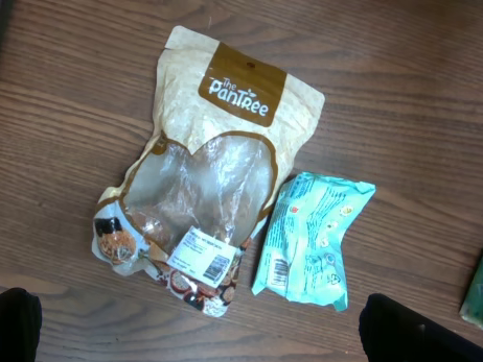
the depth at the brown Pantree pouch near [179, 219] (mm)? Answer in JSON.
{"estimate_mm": 276}

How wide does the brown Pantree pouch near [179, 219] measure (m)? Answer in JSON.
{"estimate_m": 0.121}

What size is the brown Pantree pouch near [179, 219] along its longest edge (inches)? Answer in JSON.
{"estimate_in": 8.3}

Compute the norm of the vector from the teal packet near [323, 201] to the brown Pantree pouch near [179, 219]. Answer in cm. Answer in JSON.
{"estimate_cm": 12.2}

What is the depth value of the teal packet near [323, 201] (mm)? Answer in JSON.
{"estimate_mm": 286}

